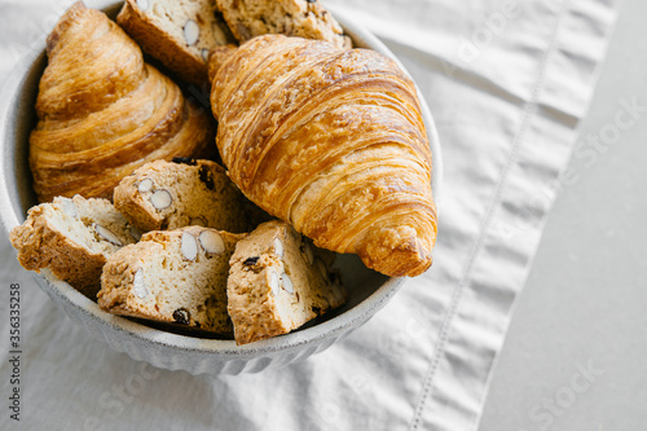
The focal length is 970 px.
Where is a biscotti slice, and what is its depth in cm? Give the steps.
Position in the image: (172, 278)
Edge pixels: (101, 285), (228, 272)
Apparent size = sqrt((228 - 101)^2 + (285 - 272)^2) = 128 px
Physical size: about 5.9 cm
Depth = focal length * physical size / apparent size = 970 * 5.9 / 128 = 44.7 cm
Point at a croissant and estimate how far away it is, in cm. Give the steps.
Position in the image: (329, 146)
Edge pixels: (236, 51), (430, 263)
Apparent size = sqrt((430 - 236)^2 + (263 - 51)^2) = 287 px
Physical size: about 13.2 cm
Depth = focal length * physical size / apparent size = 970 * 13.2 / 287 = 44.6 cm
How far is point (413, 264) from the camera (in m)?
0.437
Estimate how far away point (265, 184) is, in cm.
44.4
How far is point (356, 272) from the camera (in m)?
0.513
